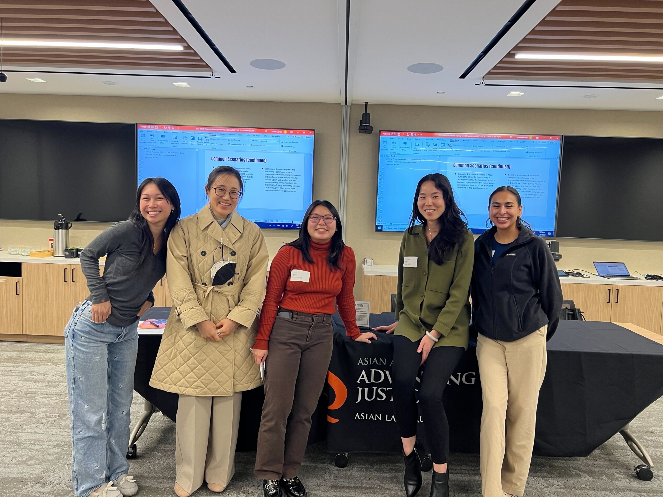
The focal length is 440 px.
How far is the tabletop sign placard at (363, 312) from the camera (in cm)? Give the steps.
Edge pixels: (362, 300), (361, 326)
Physical span: about 15.4 cm
Span in the image = sqrt((362 - 361)^2 + (326 - 300)^2) = 26 px
Distance = focal length * physical span / span in the image = 440 * 15.4 / 26 = 260.6 cm
